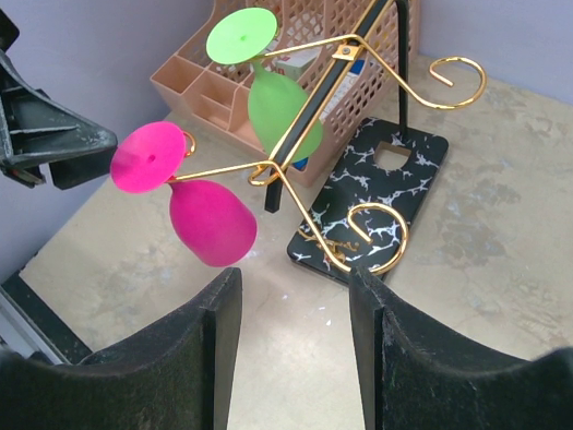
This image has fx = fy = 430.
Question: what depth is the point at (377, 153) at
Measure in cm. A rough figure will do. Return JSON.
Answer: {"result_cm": 65}

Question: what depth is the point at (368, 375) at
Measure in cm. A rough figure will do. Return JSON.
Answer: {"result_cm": 11}

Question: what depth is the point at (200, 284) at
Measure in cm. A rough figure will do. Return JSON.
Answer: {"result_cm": 63}

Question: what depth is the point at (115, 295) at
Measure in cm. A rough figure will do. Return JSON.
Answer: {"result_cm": 66}

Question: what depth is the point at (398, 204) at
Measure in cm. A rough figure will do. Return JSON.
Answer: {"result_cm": 59}

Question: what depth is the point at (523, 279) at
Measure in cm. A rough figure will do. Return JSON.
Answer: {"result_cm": 53}

